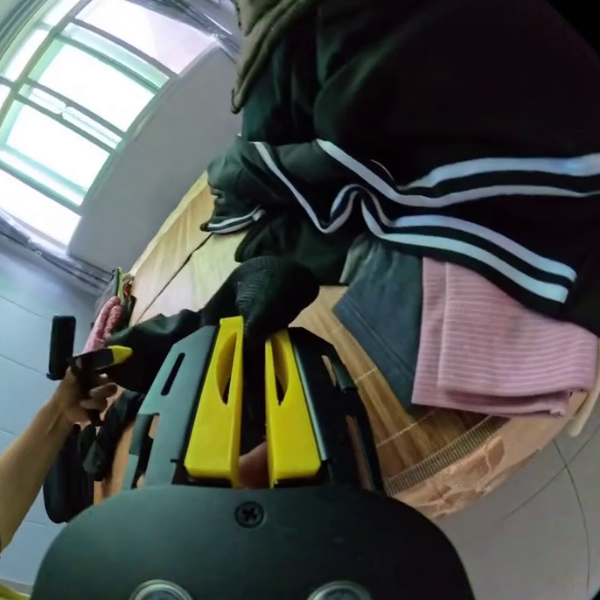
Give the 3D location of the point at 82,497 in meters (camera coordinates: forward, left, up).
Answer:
(0.420, 0.712, -0.655)

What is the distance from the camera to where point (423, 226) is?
212 millimetres

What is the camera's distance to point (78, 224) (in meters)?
1.585

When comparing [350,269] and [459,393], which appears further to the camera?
[350,269]

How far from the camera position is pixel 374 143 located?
197 mm

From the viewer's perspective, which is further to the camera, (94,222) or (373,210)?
(94,222)

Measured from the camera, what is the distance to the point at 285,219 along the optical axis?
1.389ft

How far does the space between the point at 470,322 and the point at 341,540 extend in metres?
0.180

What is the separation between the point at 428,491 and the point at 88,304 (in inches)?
108.65

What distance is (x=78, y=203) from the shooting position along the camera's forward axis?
5.037 feet

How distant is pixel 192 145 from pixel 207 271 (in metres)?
1.674

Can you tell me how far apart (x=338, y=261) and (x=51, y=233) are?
279.4 centimetres

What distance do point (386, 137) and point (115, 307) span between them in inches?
43.01

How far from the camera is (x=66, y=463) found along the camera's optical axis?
1.498 feet

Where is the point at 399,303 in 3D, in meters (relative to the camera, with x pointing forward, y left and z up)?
(0.221, -0.092, -0.002)

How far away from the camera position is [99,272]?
1871mm

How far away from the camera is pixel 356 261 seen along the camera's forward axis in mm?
286

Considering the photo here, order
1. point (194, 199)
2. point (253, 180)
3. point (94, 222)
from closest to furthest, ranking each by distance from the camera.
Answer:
1. point (253, 180)
2. point (194, 199)
3. point (94, 222)

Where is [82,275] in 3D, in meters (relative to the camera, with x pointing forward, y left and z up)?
(1.747, 2.049, 0.316)

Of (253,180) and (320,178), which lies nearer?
(320,178)

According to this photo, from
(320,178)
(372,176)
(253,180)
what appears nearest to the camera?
(372,176)

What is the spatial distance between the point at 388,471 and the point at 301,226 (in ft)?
1.166

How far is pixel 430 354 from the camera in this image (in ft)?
0.594
